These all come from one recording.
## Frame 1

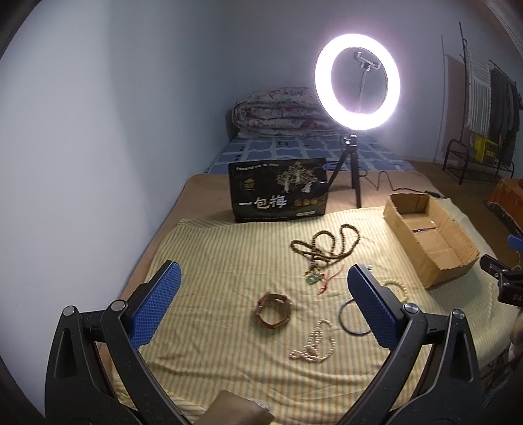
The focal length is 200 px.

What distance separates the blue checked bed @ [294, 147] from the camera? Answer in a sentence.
The range from the camera to the blue checked bed @ [294, 147] is 105.5 cm.
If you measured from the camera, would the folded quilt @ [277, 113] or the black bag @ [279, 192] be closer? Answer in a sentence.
Comparing the folded quilt @ [277, 113] with the black bag @ [279, 192], the nearer to the camera is the black bag.
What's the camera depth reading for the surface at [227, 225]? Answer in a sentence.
The distance between the lens and the surface at [227, 225] is 49.2 cm.
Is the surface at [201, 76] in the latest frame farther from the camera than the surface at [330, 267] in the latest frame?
yes
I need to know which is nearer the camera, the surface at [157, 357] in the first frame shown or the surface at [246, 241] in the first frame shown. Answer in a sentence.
Weighing the surface at [157, 357] in the first frame shown against the surface at [246, 241] in the first frame shown for camera distance, the nearer is the surface at [157, 357] in the first frame shown.
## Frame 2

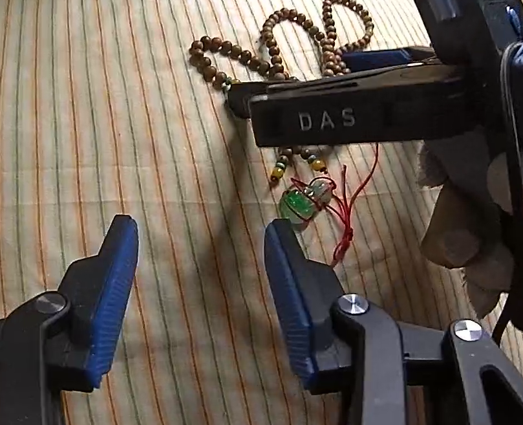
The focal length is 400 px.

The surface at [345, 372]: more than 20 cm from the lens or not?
no
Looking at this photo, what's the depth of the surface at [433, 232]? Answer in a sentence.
The distance between the lens and the surface at [433, 232] is 16.2 cm.
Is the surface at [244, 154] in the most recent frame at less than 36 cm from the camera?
yes
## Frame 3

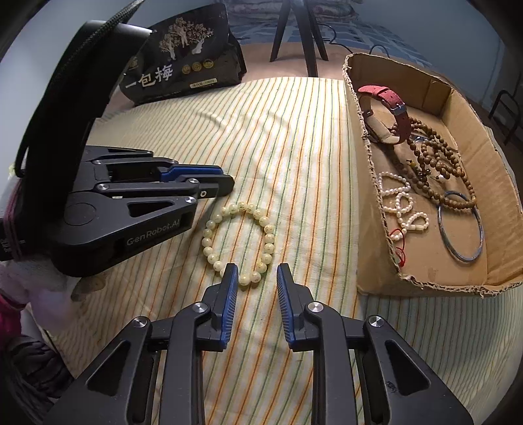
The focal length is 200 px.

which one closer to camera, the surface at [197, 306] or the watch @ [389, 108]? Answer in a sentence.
Depth-wise, of the surface at [197, 306] and the watch @ [389, 108], the nearer is the surface at [197, 306].
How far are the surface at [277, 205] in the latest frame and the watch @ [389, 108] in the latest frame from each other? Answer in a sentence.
The surface at [277, 205] in the latest frame and the watch @ [389, 108] in the latest frame are 12.9 cm apart.
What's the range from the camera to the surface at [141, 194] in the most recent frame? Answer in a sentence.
The depth of the surface at [141, 194] in the most recent frame is 9.9 cm.
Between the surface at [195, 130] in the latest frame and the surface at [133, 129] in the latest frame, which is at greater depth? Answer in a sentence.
Out of the surface at [195, 130] in the latest frame and the surface at [133, 129] in the latest frame, the one further from the camera is the surface at [133, 129] in the latest frame.
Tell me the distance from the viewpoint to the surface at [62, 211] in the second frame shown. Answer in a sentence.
The depth at the surface at [62, 211] in the second frame shown is 15.7 cm.
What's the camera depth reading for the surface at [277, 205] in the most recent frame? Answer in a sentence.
The surface at [277, 205] in the most recent frame is at a depth of 16.0 cm.
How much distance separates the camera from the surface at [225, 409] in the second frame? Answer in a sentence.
The distance from the camera to the surface at [225, 409] in the second frame comes out to 16.2 cm.
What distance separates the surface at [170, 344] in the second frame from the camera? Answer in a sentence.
The estimated depth of the surface at [170, 344] in the second frame from the camera is 16.1 cm.
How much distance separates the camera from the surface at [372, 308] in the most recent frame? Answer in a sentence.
Measured from the camera, the surface at [372, 308] in the most recent frame is 11.3 cm away.
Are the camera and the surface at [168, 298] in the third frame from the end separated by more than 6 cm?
yes
